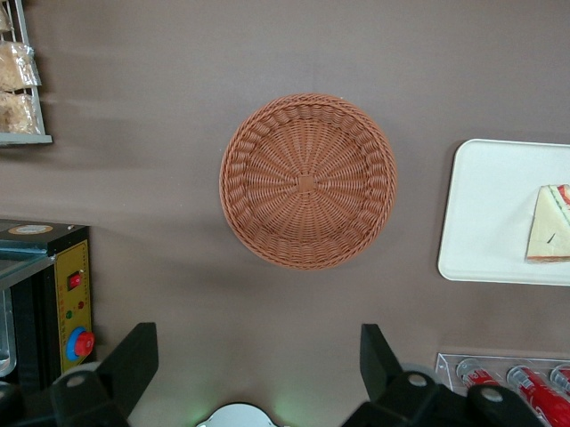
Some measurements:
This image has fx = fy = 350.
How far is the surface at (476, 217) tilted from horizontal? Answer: 0 deg.
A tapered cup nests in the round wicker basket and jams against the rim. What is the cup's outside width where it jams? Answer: 27 centimeters.
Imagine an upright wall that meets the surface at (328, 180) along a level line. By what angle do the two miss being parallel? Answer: 88 deg.
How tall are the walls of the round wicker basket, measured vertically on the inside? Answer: 5 centimeters.
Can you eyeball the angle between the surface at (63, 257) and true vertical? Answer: 0 deg.
